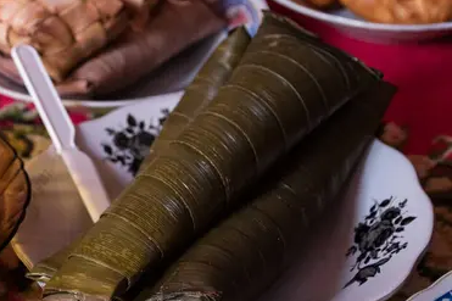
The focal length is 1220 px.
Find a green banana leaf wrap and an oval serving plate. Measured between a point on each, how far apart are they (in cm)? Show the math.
Green banana leaf wrap: pixel (212, 161), depth ≈ 67.8 cm
Oval serving plate: pixel (312, 271), depth ≈ 68.8 cm
Difference in the image plane ≈ 8.5 cm
Depth difference = 68.8 - 67.8 = 1.0 cm
Straight-line distance = √(difference in the image plane² + depth difference²) = √(8.5² + 1.0²) = 8.6 cm
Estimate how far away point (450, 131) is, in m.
0.83
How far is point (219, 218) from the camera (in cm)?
67.8
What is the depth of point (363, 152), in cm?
74.2
